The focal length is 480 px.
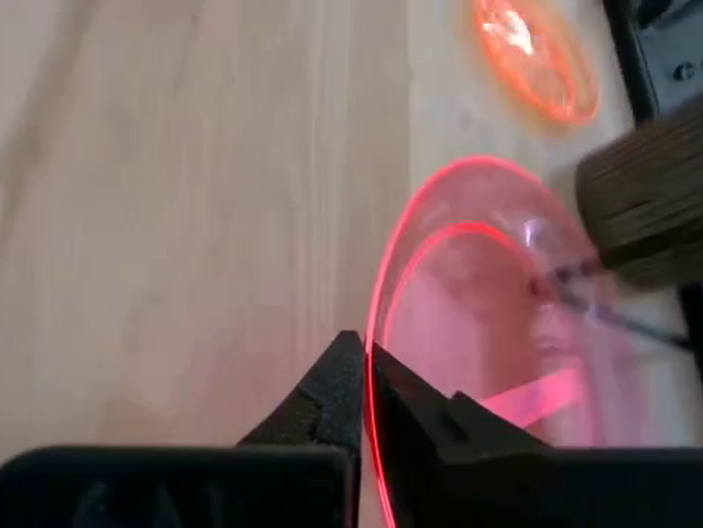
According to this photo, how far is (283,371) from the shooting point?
0.204 m

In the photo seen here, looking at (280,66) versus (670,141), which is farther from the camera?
(670,141)

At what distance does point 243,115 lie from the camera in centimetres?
23.5

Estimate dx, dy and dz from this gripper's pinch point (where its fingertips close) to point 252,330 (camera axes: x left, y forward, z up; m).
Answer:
(0.044, 0.092, -0.010)

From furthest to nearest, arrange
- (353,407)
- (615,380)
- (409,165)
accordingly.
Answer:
(615,380) → (409,165) → (353,407)

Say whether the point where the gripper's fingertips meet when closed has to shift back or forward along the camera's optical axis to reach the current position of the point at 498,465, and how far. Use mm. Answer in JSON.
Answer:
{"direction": "back", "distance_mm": 65}

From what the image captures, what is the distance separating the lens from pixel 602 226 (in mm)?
377

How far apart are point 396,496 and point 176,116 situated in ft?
0.633

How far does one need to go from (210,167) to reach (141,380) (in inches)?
3.92

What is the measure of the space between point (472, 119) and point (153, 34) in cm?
22.2

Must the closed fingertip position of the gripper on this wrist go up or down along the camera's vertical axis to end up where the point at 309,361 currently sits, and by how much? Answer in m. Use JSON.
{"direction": "down", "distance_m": 0.025}

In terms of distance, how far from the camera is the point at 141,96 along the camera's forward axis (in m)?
0.206

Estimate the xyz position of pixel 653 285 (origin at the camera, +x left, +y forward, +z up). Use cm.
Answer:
(-23.5, 39.0, -1.7)

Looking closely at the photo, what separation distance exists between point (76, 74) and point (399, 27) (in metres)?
0.224

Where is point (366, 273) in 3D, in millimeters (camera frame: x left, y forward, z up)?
(-7, 247, -5)

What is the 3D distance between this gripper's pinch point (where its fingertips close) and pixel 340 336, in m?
0.008

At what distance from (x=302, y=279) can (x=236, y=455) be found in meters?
0.189

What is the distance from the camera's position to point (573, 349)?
1.050ft

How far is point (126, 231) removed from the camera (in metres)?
0.184

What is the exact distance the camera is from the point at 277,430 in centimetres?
6.3

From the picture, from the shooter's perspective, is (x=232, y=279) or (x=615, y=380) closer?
(x=232, y=279)

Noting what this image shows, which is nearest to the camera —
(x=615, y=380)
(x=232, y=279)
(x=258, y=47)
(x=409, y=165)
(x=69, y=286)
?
(x=69, y=286)

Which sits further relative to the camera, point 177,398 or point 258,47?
point 258,47

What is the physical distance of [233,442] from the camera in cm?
18.2

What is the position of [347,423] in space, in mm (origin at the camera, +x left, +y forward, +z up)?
(1, 66, -22)

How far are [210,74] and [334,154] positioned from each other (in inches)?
3.01

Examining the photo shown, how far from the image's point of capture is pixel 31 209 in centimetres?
16.6
